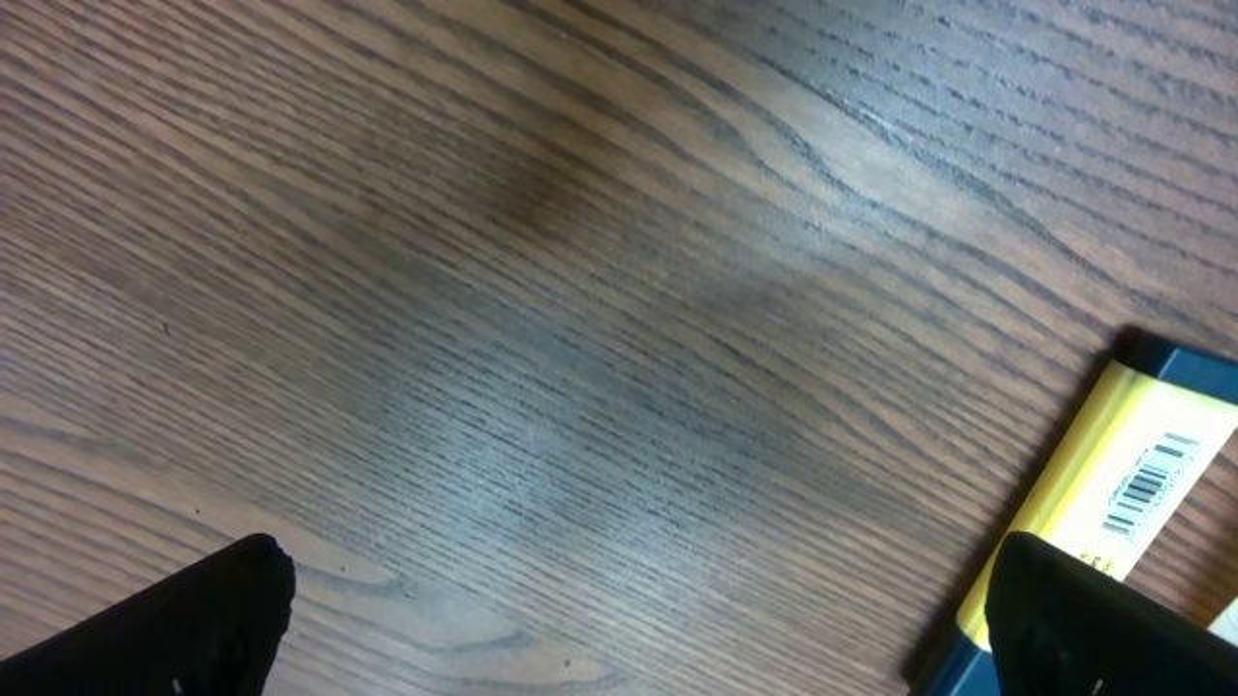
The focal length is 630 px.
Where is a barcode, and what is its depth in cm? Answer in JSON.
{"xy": [1146, 484], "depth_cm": 13.4}
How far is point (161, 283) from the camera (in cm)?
15.7
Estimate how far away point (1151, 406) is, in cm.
13.0
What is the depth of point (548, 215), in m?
0.141
